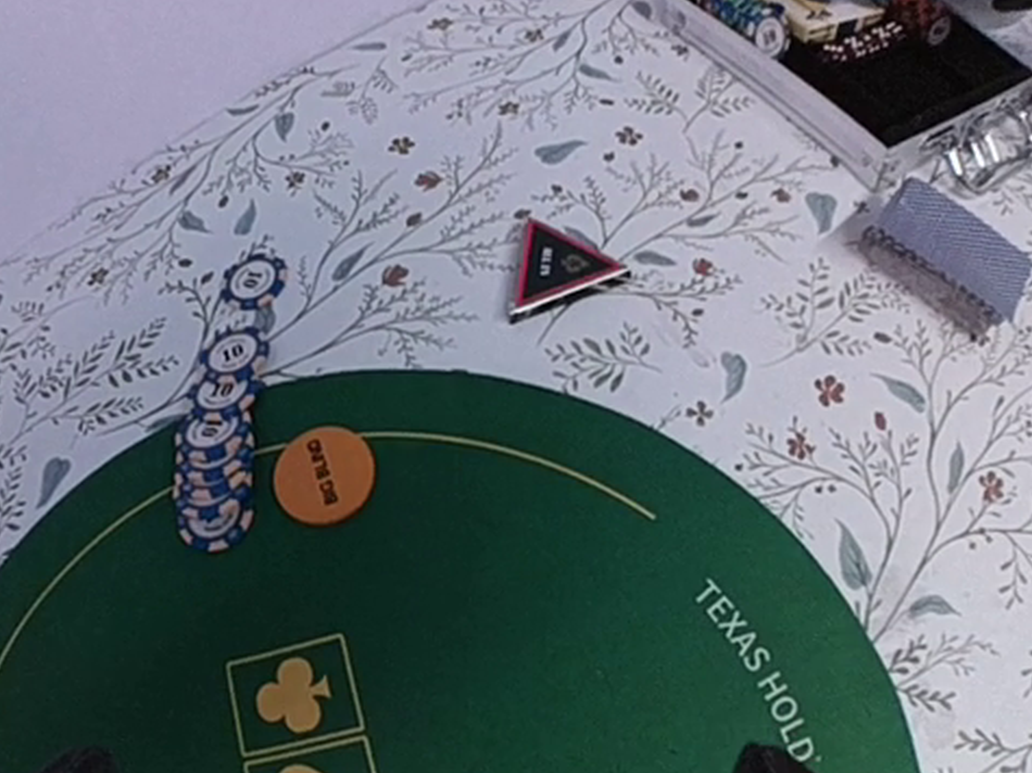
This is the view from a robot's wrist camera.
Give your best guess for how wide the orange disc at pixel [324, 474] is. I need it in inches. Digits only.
2
